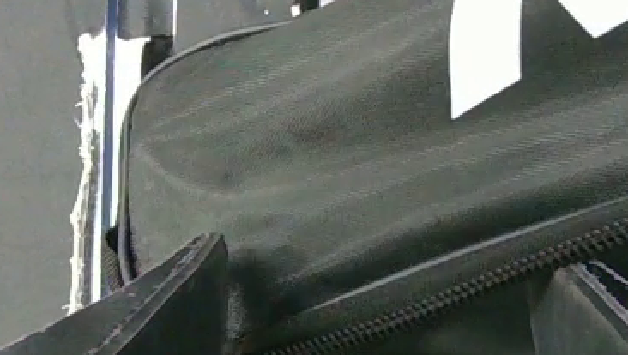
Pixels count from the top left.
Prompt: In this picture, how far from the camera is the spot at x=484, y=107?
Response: about 0.130 m

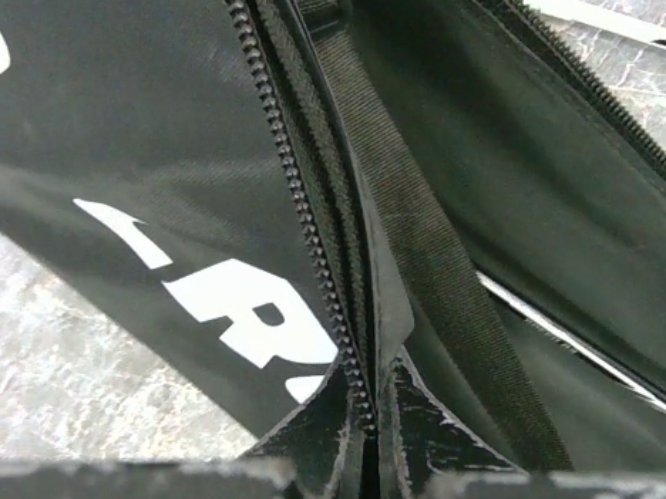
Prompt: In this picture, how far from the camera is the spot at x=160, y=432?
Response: about 0.258 m

